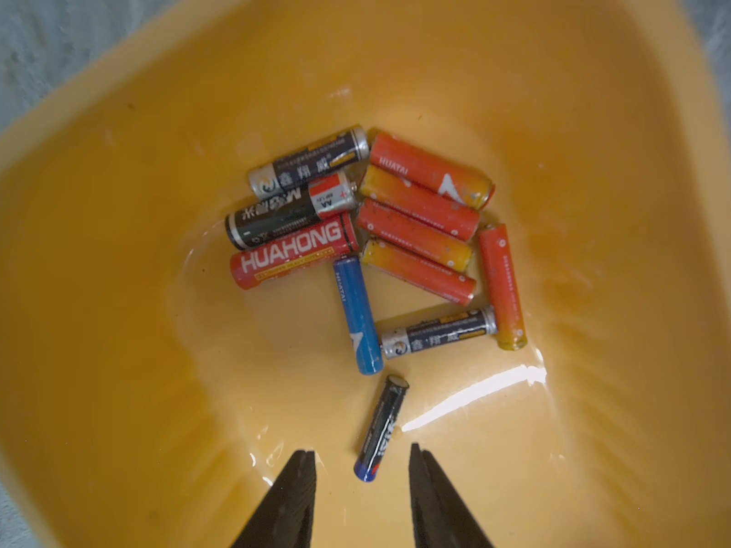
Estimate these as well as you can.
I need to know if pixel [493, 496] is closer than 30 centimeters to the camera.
Yes

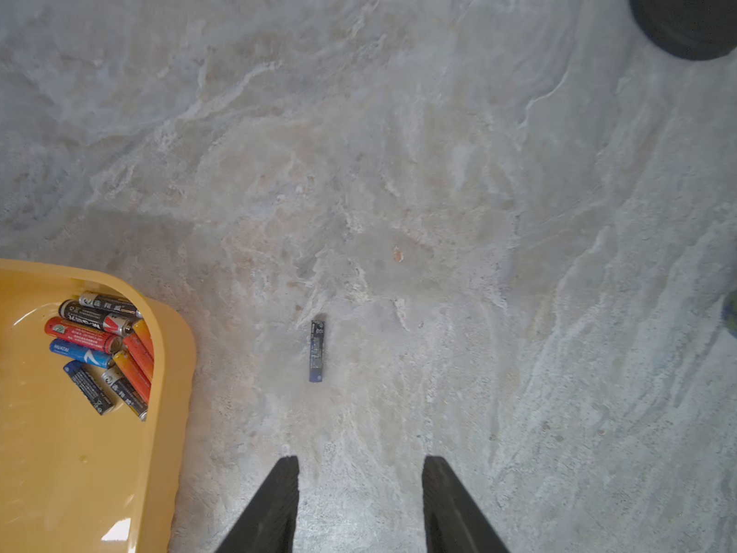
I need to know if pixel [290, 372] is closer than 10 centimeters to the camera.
No

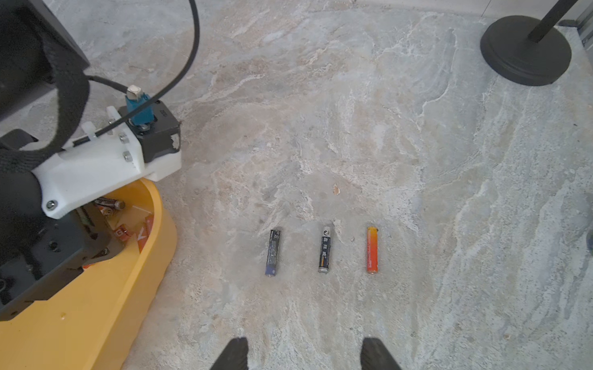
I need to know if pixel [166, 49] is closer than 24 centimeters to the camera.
No

